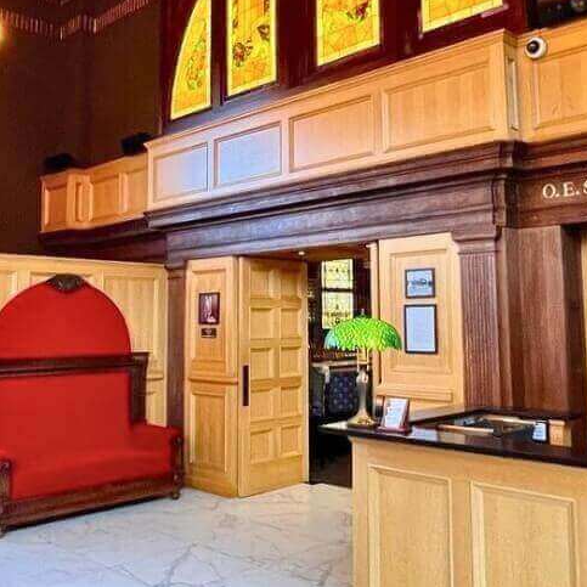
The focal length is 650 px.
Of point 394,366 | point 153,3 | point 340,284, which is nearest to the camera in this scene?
point 394,366

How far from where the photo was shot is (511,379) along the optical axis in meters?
4.40

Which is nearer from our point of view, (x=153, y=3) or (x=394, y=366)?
(x=394, y=366)

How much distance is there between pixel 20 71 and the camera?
30.2ft

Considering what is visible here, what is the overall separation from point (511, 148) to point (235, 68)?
339 cm

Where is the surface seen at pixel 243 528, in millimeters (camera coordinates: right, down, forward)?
(-395, 1916, 5124)

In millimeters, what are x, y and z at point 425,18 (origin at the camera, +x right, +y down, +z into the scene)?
(1057, -2127, 5291)

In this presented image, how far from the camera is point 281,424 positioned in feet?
22.1

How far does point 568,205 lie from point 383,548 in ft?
9.35

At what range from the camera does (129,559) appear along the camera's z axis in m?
4.42

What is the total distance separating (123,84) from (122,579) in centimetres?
659

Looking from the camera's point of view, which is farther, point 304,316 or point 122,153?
point 122,153

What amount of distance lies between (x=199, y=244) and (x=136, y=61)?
10.1ft

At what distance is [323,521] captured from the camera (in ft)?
17.3

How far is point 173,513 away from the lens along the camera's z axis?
5622 mm

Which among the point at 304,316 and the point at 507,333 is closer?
the point at 507,333

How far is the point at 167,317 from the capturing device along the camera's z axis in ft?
23.8

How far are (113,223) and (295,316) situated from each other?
2.64 m

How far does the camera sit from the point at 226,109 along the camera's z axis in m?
6.83

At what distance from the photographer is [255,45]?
663 cm

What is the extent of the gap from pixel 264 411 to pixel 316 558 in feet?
7.72

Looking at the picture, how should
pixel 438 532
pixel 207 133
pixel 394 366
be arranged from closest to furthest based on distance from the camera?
pixel 438 532
pixel 394 366
pixel 207 133

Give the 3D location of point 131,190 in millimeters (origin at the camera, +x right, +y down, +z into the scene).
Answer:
(-1853, -1151, 7777)
